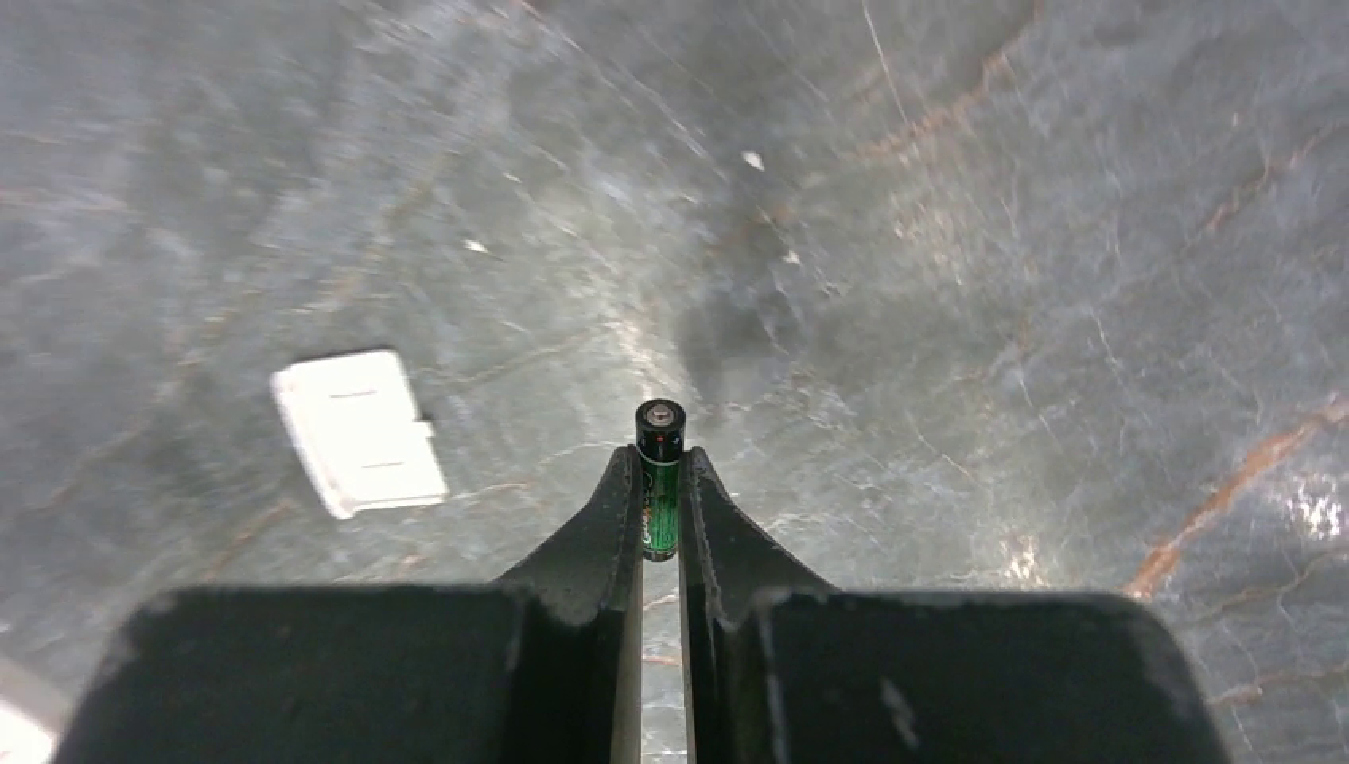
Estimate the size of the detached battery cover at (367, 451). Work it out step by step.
Real size ≈ 4.9 cm
Endpoints: (332, 357), (388, 506)
Size in the image = √((388 − 332)² + (506 − 357)²) = 159 px
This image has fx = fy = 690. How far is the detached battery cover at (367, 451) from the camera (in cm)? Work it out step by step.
Depth = focal length × real size ÷ size in the image = 690 × 4.9 ÷ 159 = 21.3 cm
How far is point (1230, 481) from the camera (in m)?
0.168
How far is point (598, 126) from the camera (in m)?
0.157
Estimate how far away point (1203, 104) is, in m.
0.137
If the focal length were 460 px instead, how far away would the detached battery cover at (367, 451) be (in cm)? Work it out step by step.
Depth = focal length × real size ÷ size in the image = 460 × 4.9 ÷ 159 = 14.2 cm
